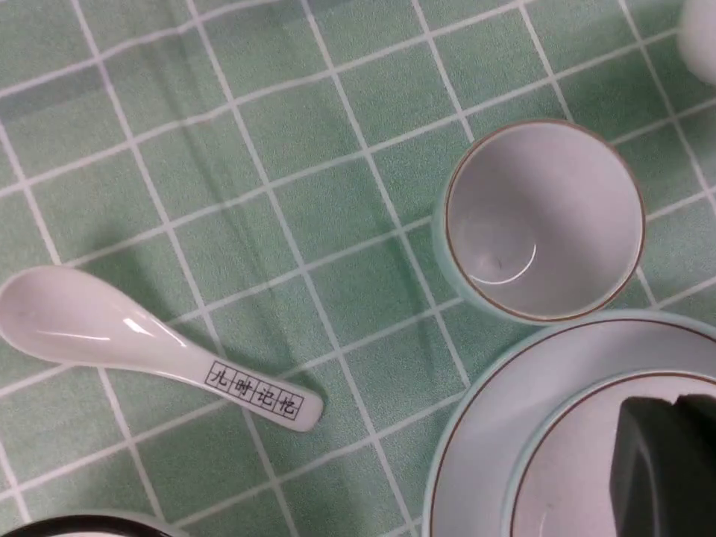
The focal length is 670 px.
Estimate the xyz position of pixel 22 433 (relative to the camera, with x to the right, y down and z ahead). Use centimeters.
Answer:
(-13.2, 6.5, 27.5)

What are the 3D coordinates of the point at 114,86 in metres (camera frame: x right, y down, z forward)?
(-0.099, -0.075, 0.286)

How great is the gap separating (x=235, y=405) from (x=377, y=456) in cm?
6.2

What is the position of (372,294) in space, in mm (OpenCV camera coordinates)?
(6, 11, 286)

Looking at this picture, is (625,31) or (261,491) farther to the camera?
(625,31)

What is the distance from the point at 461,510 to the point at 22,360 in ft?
0.602

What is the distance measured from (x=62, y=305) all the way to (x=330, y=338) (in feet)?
0.335

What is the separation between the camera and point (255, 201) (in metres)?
0.285

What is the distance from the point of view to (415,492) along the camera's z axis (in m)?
0.280

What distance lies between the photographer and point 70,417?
276 millimetres

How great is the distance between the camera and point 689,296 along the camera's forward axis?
298 mm

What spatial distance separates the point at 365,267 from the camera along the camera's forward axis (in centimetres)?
28.7

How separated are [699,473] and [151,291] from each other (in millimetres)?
232

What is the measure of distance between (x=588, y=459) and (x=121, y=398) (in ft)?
0.610

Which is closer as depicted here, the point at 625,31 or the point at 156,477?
the point at 156,477

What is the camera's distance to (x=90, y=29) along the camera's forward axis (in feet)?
0.940

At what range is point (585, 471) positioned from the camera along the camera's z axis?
25.7 cm

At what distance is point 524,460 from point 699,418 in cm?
15.4

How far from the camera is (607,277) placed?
0.234 metres

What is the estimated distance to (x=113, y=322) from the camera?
269 mm
